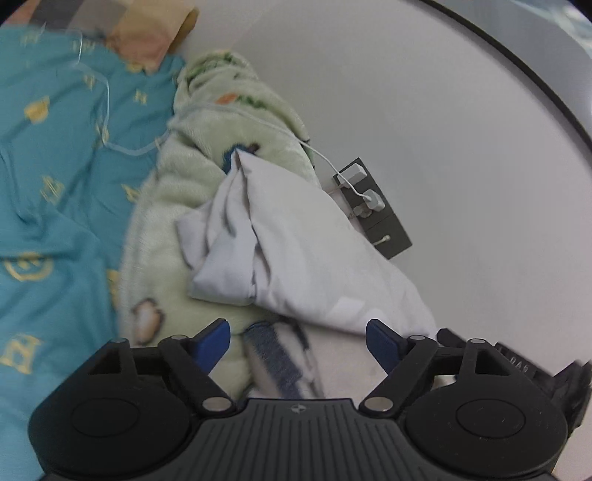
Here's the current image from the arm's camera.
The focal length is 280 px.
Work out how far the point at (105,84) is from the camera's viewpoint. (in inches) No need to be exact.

Its depth is about 18 in.

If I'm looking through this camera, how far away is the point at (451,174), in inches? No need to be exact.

That's 21 in.

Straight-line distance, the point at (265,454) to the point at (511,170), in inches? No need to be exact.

About 26 in, straight-line.

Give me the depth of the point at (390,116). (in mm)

It's 599 mm away.

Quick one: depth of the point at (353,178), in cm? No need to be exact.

The point at (353,178) sits about 58 cm away.

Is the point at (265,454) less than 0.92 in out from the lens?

No.

